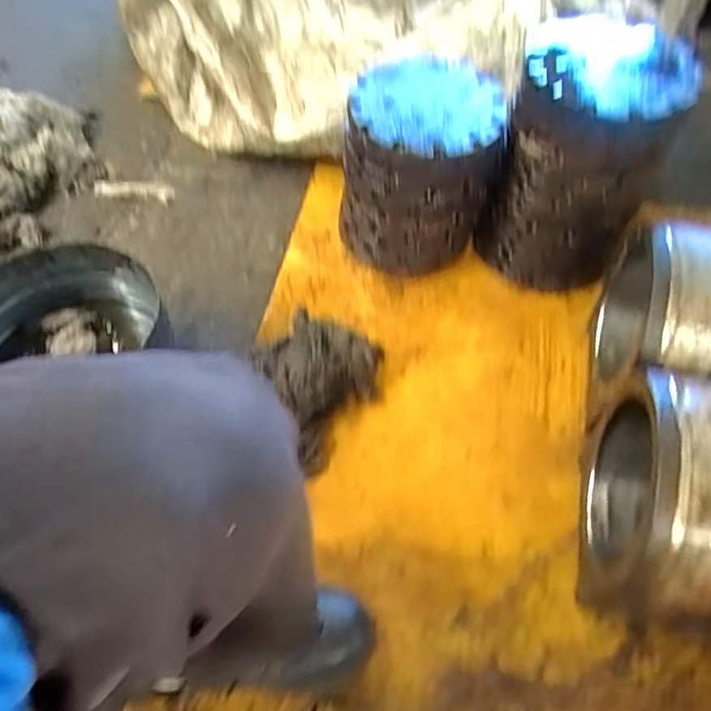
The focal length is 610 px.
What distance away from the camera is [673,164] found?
110.1 centimetres

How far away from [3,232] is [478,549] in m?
0.798

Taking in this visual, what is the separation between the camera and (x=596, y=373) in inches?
31.48

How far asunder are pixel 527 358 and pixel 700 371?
9.54 inches

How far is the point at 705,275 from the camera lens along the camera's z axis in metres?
0.637

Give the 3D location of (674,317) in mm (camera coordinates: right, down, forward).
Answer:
(328, -39, 625)

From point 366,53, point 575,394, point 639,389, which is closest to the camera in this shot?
point 639,389

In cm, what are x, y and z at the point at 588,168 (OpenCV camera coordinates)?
(28.1, -22.6, 73.5)

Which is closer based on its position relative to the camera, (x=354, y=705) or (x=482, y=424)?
(x=354, y=705)

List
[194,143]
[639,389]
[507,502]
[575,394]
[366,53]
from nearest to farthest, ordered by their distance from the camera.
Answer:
[639,389] < [507,502] < [575,394] < [366,53] < [194,143]

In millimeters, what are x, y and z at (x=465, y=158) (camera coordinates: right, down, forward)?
(136, -243, 751)

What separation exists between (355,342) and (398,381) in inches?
3.48

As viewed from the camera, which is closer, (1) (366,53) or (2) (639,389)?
(2) (639,389)

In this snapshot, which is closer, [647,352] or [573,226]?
[647,352]

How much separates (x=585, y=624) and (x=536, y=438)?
0.221 m

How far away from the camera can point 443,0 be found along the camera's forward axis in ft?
3.161

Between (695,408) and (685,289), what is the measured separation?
14.3 centimetres

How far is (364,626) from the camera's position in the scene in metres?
0.613

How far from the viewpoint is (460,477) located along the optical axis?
2.457ft

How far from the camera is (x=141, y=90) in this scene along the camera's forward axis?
3.396ft

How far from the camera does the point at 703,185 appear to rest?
44.47 inches

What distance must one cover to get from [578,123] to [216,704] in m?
0.735

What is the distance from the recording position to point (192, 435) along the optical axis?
22.3cm
